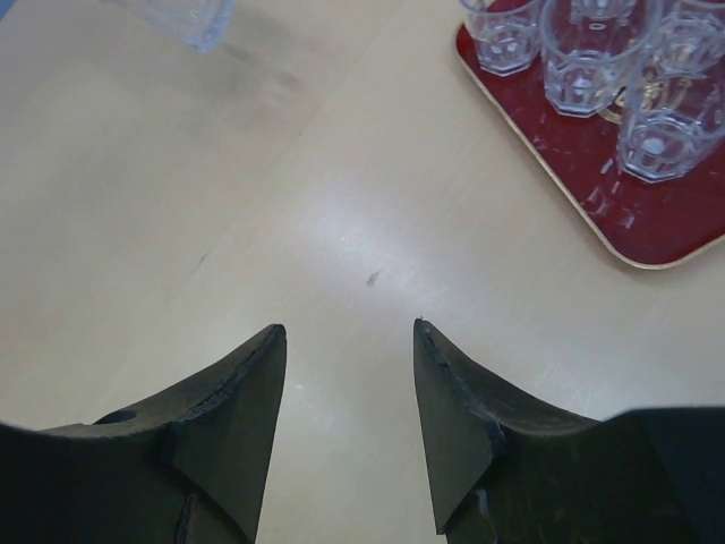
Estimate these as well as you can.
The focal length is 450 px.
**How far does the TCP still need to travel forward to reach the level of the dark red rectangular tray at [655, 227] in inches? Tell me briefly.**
About 5 inches.

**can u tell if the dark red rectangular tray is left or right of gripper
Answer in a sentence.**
That's right.

